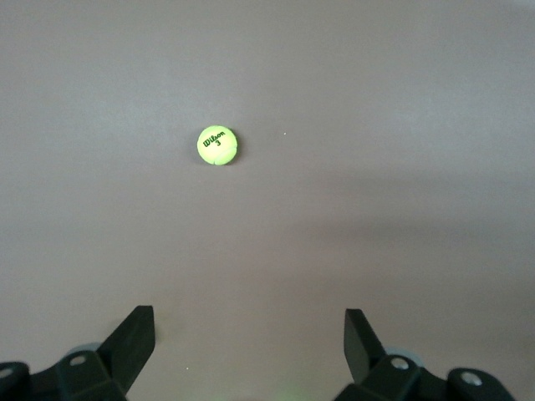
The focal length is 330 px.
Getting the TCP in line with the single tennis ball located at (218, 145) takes seventy-seven millimetres left and one hundred twenty-six millimetres up.
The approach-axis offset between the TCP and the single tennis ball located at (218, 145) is three hundred ninety-four millimetres.
